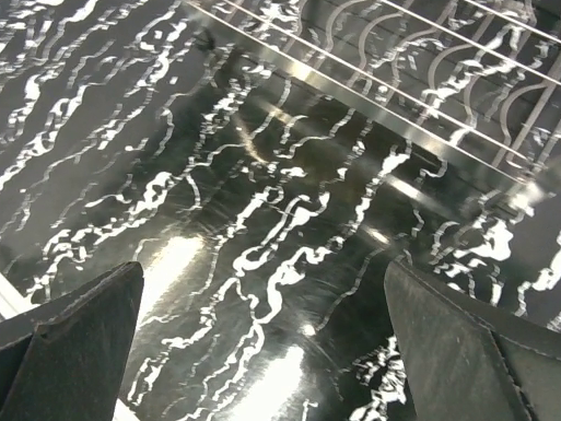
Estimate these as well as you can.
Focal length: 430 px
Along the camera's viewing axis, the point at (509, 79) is 0.454 m out.
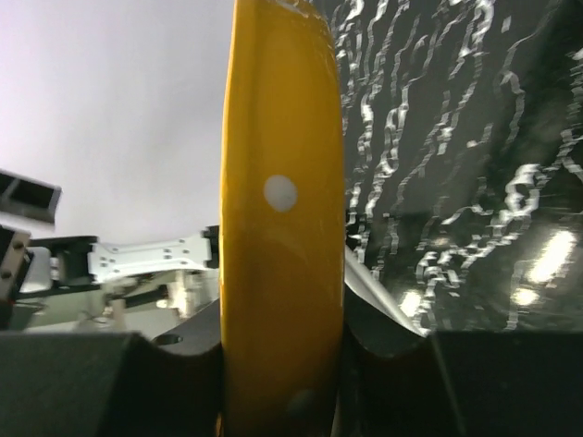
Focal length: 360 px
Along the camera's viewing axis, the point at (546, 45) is 0.261 m out.
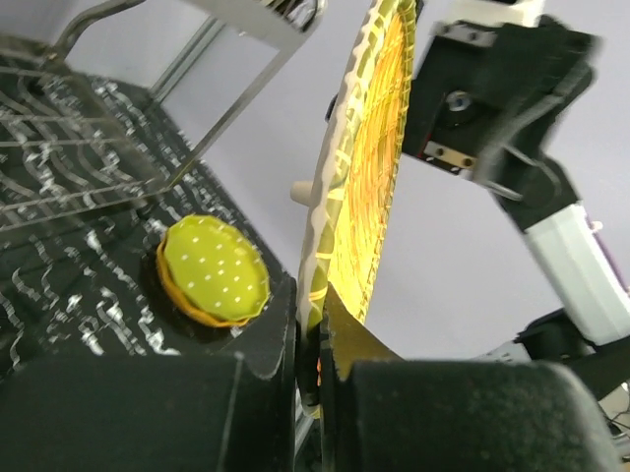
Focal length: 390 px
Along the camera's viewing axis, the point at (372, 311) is 0.840 m out.
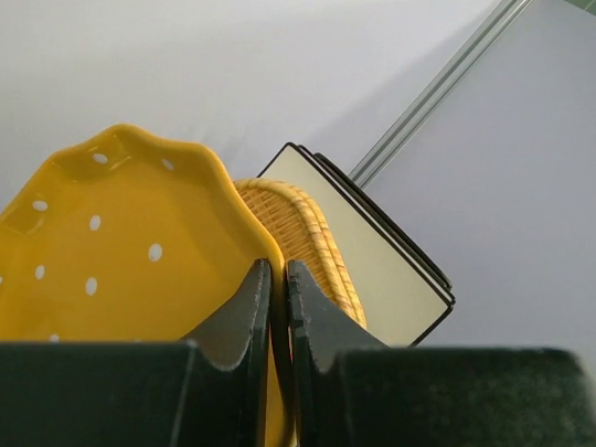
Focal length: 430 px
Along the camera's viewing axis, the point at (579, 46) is 0.668 m out.
